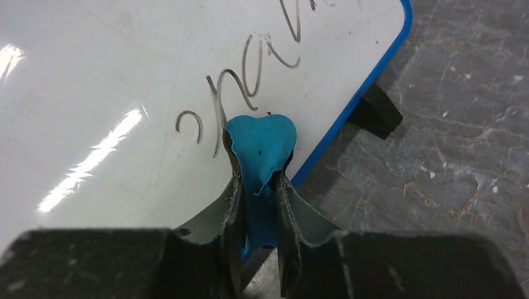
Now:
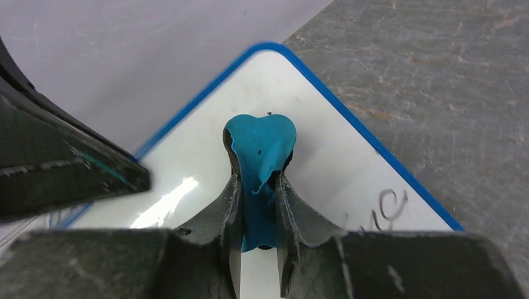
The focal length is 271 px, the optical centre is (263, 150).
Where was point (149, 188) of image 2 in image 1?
moved
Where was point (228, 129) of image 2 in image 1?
moved
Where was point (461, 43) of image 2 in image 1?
out of view
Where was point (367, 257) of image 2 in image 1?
on the gripper
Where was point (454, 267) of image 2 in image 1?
on the gripper
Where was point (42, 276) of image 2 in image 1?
on the gripper
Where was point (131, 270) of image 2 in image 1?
on the gripper
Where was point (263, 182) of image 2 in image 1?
moved
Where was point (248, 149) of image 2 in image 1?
moved
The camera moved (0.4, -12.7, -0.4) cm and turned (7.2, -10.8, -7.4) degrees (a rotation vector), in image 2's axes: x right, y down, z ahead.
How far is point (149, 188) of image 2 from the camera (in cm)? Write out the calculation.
Match in image 1: it moved, so can't triangulate
Estimated depth ≈ 15.6 cm
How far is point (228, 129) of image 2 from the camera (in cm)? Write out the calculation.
Match in image 1: it moved, so can't triangulate
Estimated depth ≈ 13.5 cm
